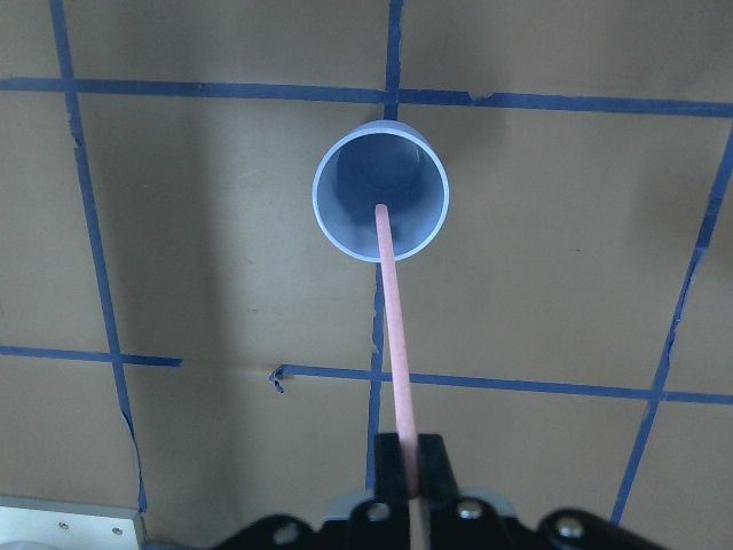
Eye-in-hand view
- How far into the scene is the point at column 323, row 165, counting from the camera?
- 29.6 cm
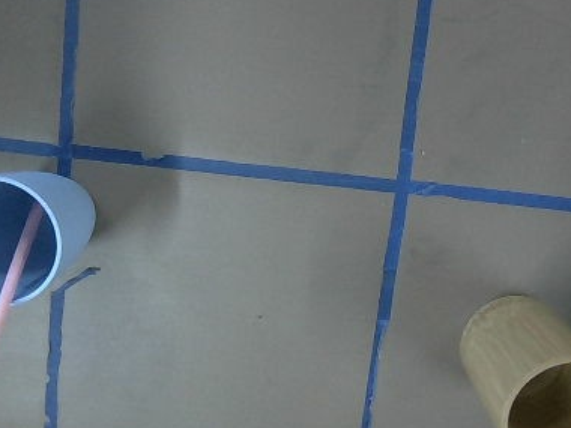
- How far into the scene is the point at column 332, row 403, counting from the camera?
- 53.5 cm
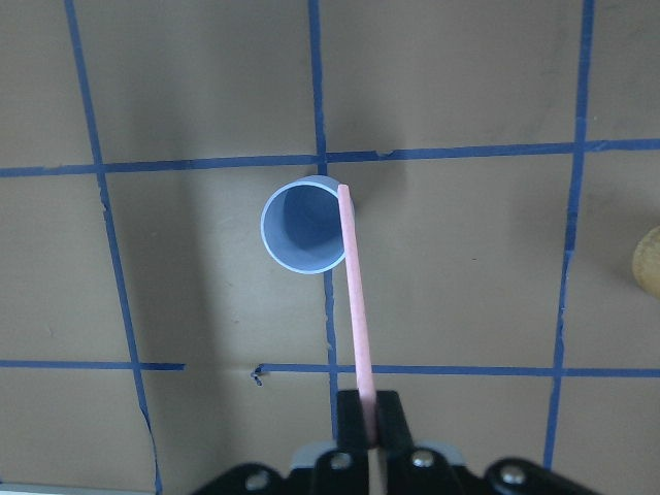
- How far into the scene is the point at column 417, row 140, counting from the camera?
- 46.5 cm
